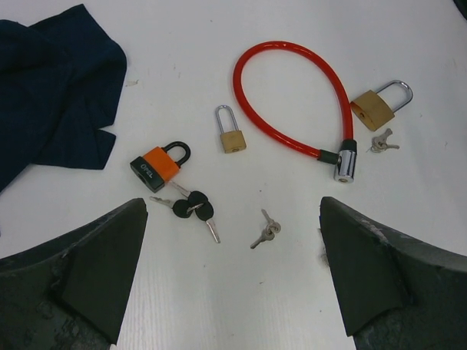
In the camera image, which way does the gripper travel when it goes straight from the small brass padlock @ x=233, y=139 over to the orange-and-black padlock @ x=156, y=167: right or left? Left.
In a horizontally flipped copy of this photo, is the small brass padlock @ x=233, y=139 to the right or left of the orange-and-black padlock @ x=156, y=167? Left.
